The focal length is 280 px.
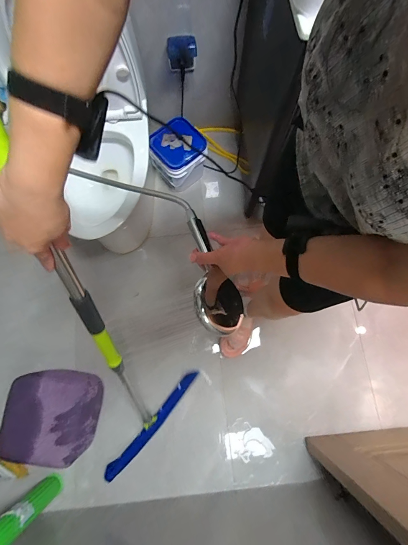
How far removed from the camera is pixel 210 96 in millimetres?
1364

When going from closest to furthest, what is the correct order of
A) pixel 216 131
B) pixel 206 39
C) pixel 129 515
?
pixel 129 515 → pixel 206 39 → pixel 216 131

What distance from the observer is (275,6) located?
30.09 inches

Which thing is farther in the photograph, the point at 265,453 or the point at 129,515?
the point at 265,453

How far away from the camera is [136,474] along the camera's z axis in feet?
3.57

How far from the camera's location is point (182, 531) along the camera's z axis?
0.92 metres

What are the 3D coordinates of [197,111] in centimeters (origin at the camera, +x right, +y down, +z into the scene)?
(-3.0, -79.3, 139.6)

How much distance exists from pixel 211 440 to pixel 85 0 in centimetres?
130.0

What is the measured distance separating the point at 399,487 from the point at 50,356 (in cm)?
132.8

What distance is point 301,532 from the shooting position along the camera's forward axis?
0.86 metres

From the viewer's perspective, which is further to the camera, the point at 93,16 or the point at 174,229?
the point at 174,229

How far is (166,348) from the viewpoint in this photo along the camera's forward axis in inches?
48.99

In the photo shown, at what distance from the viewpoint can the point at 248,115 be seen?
5.087ft

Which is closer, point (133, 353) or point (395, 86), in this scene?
point (395, 86)

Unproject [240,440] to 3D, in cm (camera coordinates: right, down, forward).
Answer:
(15.2, 68.7, 116.3)

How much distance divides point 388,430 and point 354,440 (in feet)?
0.63

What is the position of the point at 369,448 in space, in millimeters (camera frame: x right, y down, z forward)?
(573, 608, 981)

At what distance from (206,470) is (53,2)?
4.386 feet

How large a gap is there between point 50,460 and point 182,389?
1.647ft

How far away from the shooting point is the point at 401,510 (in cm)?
62.9

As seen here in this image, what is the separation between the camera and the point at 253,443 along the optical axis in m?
1.16

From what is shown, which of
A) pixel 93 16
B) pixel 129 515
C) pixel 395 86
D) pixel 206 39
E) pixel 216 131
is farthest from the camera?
pixel 216 131

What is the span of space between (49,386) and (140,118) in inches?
40.70
